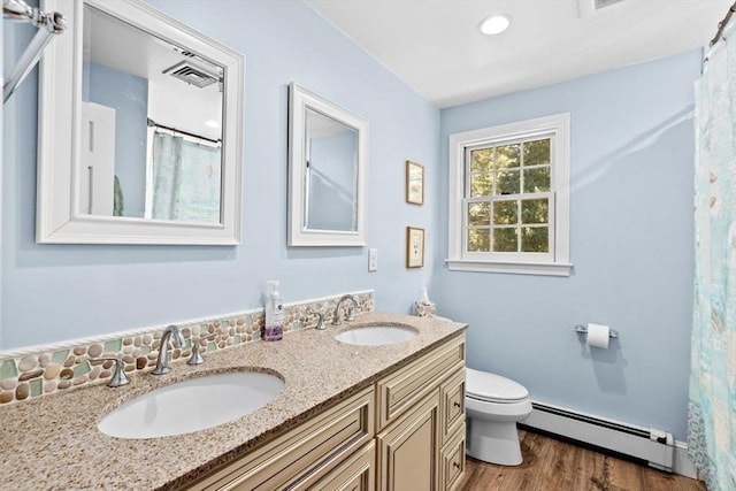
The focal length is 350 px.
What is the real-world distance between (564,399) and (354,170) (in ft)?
6.55

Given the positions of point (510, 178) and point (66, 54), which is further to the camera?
point (510, 178)

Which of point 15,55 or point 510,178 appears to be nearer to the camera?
point 15,55

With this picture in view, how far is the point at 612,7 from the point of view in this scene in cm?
161

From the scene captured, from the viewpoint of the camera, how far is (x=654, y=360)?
2043 mm

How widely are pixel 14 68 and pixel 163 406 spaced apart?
0.86 metres

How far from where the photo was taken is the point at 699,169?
5.52ft

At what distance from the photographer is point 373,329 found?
69.1 inches

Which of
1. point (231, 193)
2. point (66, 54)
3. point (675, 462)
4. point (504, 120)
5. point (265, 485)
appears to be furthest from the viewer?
point (504, 120)

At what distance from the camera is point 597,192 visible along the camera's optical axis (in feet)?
7.29

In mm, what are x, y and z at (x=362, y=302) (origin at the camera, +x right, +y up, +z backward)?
(-29, -319, -1962)

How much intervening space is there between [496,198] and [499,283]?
2.10 feet

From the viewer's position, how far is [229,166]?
1266 mm

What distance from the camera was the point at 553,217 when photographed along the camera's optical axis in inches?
94.3

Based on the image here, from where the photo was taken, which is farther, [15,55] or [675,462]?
[675,462]

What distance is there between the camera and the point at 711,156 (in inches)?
58.9

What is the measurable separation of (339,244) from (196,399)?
95 cm

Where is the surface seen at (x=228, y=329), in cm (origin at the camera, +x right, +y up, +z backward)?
(-50, -30, -126)

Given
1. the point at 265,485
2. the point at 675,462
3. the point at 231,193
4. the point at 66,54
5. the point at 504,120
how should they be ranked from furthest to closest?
the point at 504,120, the point at 675,462, the point at 231,193, the point at 66,54, the point at 265,485

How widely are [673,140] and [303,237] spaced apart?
214cm

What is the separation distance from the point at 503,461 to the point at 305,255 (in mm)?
1647

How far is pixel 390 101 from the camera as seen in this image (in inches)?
87.3

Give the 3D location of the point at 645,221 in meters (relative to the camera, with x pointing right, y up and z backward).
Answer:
(1.63, 0.14, -2.08)
